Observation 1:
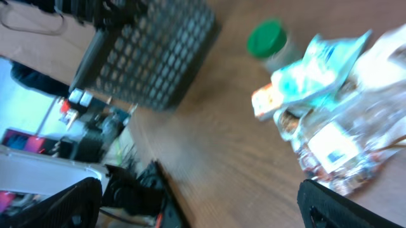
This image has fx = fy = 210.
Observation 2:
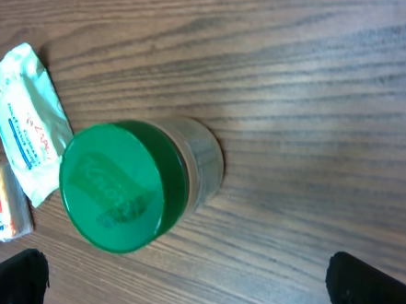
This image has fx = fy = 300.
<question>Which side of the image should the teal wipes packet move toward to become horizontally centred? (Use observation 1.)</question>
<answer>Left.</answer>
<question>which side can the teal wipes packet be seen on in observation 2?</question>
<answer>Left.</answer>
